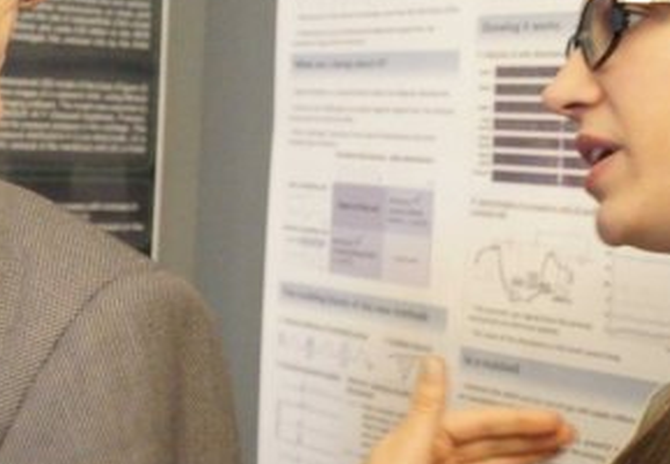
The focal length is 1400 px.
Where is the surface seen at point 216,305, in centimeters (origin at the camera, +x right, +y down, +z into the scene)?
(-15, 9, 178)

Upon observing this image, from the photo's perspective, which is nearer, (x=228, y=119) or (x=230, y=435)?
(x=230, y=435)

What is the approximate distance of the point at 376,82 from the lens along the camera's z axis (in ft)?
5.07

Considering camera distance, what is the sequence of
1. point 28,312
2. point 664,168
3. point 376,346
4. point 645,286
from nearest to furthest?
point 28,312 < point 664,168 < point 645,286 < point 376,346

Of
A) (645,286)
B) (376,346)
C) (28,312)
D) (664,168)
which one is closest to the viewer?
(28,312)

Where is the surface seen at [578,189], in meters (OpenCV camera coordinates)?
(0.23, -0.04, 1.36)

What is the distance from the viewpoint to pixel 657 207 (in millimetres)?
1018

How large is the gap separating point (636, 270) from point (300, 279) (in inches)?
18.2

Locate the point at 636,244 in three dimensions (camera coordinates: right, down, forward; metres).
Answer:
(0.22, 0.01, 1.06)

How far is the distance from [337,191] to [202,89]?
0.92 ft

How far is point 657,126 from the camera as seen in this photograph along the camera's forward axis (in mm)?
1018

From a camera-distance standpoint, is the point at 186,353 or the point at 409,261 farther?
the point at 409,261

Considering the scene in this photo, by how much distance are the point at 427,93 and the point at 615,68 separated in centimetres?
45

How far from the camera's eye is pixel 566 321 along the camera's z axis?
1387mm

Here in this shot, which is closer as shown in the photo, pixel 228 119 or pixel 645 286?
pixel 645 286

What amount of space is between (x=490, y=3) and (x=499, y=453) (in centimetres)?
46

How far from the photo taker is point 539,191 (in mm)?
1393

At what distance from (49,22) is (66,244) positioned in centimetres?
96

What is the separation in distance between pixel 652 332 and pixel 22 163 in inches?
29.6

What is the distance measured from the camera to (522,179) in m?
1.41

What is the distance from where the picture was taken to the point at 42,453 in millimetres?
670

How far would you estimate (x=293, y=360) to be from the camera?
1675 mm

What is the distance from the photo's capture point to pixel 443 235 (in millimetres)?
1490
